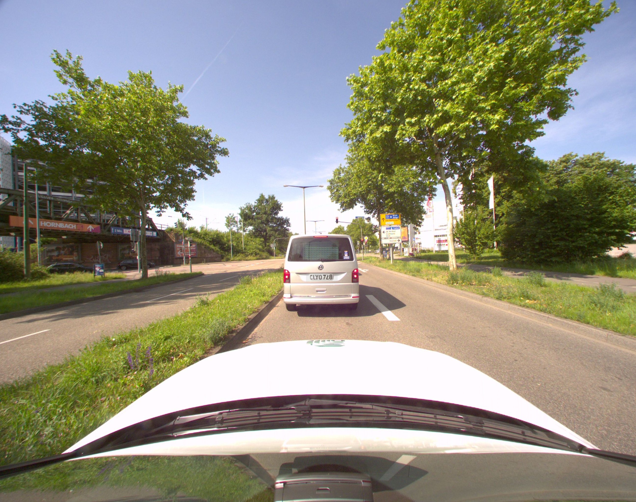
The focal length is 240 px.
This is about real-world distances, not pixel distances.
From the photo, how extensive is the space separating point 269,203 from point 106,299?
71470 millimetres

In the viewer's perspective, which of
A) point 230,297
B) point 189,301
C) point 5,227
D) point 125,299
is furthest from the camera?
point 5,227

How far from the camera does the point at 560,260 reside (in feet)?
43.8

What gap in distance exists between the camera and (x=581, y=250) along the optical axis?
1319 centimetres

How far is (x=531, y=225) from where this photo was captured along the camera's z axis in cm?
1435

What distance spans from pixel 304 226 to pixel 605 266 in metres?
26.2

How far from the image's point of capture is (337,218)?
31.7m

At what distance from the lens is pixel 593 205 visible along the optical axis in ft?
41.5

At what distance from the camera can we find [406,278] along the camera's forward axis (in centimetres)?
1295

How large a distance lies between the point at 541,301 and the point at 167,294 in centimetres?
1253

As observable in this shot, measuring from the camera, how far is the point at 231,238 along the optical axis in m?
62.5

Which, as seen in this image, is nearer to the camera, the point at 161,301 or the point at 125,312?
the point at 125,312

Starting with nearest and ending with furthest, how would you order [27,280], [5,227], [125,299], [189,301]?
1. [189,301]
2. [125,299]
3. [27,280]
4. [5,227]

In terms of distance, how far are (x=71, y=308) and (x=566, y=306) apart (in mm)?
14606

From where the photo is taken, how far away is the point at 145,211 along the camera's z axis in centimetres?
1523

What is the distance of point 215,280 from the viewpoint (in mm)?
15241

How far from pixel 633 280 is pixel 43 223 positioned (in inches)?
1797

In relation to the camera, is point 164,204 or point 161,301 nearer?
point 161,301

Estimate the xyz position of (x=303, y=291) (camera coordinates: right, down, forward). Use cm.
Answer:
(-43, 96, 548)

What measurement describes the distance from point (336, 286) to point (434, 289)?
546 centimetres

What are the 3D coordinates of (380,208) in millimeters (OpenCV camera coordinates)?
(6537, -4544, 26996)

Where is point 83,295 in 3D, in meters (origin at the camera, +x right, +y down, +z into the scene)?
(-10.17, 1.93, 10.10)

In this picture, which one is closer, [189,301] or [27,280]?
[189,301]
